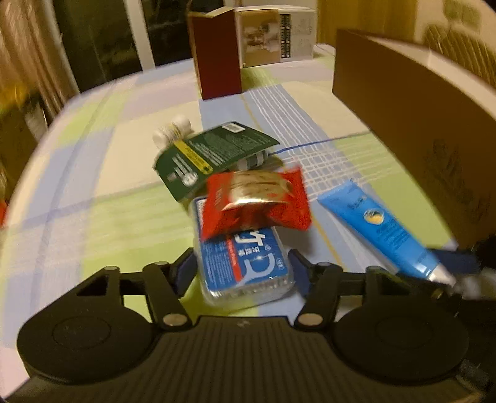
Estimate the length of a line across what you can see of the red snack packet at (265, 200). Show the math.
Physical size: about 6.3 cm
Opposite edges: (204, 207), (307, 196)
Apparent size = sqrt((307 - 204)^2 + (207 - 196)^2) = 104 px
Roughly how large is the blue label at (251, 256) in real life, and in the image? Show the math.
Physical size: about 4.6 cm
Opposite edges: (203, 267), (281, 250)
Apparent size = sqrt((281 - 203)^2 + (267 - 250)^2) = 80 px
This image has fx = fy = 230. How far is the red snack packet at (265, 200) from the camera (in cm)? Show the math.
Depth = focal length * physical size / apparent size = 230 * 6.3 / 104 = 13.9 cm
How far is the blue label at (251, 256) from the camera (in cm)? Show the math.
Depth = focal length * physical size / apparent size = 230 * 4.6 / 80 = 13.2 cm
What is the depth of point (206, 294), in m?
0.12
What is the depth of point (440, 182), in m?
0.16
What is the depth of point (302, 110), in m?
0.31
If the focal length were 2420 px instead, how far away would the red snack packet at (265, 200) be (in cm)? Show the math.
Depth = focal length * physical size / apparent size = 2420 * 6.3 / 104 = 146.6 cm
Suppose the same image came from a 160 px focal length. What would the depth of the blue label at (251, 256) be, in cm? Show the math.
Depth = focal length * physical size / apparent size = 160 * 4.6 / 80 = 9.2 cm
